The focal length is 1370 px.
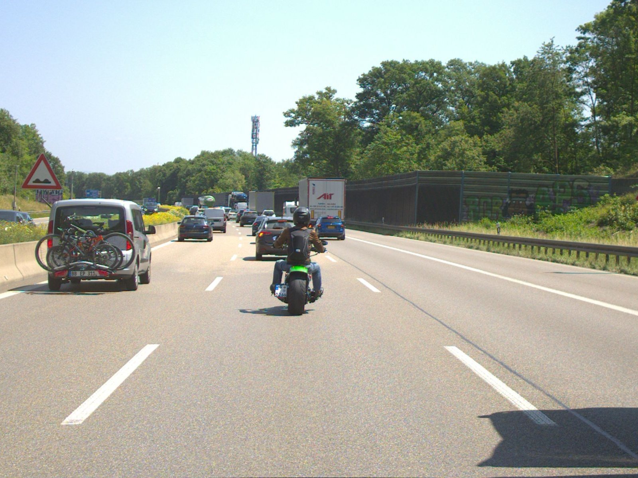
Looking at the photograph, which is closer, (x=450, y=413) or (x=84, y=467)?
(x=84, y=467)

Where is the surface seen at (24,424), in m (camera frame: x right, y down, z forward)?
(-2.15, 1.35, 9.98)

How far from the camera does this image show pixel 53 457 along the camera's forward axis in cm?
864

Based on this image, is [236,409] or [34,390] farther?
[34,390]

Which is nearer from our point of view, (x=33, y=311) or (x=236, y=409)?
(x=236, y=409)

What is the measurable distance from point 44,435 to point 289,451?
1.82 m

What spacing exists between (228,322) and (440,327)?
2998 mm

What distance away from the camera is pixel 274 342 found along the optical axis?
1647 centimetres

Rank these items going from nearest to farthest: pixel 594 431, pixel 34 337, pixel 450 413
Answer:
pixel 594 431 → pixel 450 413 → pixel 34 337

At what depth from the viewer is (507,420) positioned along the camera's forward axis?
412 inches

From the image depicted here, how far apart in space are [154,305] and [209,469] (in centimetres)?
1473

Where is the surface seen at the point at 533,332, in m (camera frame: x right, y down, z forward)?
(2.90, 1.25, 18.45)

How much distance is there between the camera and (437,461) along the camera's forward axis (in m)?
8.52

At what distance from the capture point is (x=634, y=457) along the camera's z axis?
8712 mm

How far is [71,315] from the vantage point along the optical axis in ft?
67.4

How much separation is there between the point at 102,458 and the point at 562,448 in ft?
10.0

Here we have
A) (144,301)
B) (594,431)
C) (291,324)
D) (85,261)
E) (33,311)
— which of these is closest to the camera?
(594,431)

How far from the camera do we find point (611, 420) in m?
10.4

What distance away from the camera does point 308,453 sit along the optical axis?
29.4 ft

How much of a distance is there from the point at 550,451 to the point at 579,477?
875 millimetres

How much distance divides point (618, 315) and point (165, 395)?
11.9 metres

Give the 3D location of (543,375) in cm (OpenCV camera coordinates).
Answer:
(219, 133, 1336)

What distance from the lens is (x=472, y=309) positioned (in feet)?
75.1
